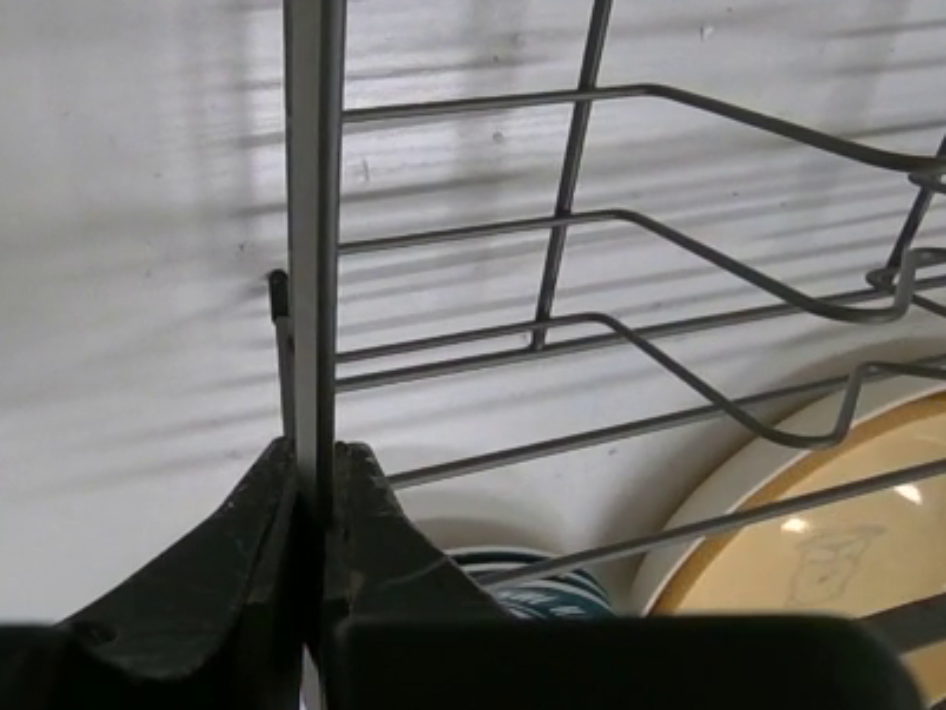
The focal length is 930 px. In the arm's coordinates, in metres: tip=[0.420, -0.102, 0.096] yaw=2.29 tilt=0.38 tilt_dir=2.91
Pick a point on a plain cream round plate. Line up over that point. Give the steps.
Plain cream round plate: pixel (895, 546)
Spot straight below the gripper: (217, 217)
Error right in the picture ≈ 0.274 m
Error up in the picture ≈ -0.206 m
Picture right, in the arm's axes = (cos(yaw), sin(yaw)) = (cos(2.29), sin(2.29)) = (-0.659, 0.752)
Picture up, in the arm's axes = (-sin(yaw), cos(yaw)) = (-0.752, -0.659)
Move = error right * picture right + error up * picture up = 0.274 * (-0.659, 0.752) + (-0.206) * (-0.752, -0.659) = (-0.026, 0.342) m
Target = tip + move = (0.420, -0.102) + (-0.026, 0.342) = (0.394, 0.240) m
Distance to move = sqrt((-0.026)^2 + 0.342^2) = 0.343 m
Already lined up (within 0.02 m)? 0.343 >= 0.02, so no
